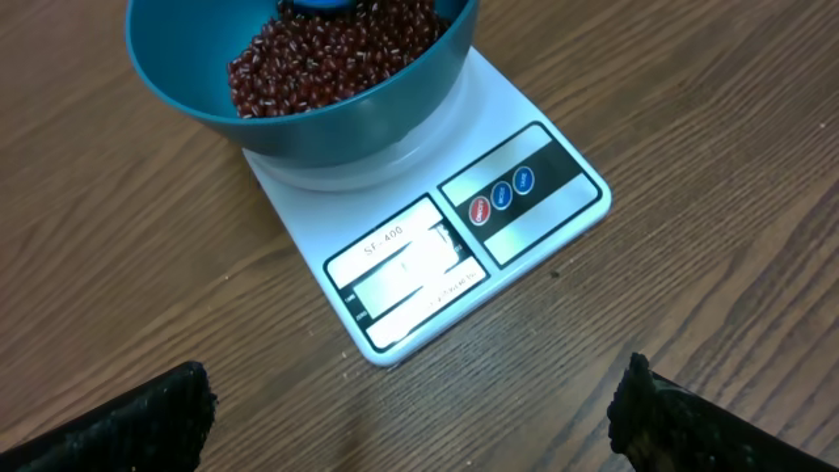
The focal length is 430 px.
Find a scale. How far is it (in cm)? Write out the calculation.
Position in the image: (424, 223)
Opposite edges: (308, 265), (545, 117)
Span in pixels = sqrt((545 - 308)**2 + (265 - 117)**2) = 279 px
Physical span ~ 15.2 cm
Depth = focal length * physical span / span in pixels = 430 * 15.2 / 279 = 23.4 cm
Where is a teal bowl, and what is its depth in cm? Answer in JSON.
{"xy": [188, 34], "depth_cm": 22.3}
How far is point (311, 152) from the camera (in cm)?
18.5
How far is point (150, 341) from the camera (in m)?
0.243
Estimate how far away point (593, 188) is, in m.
0.221
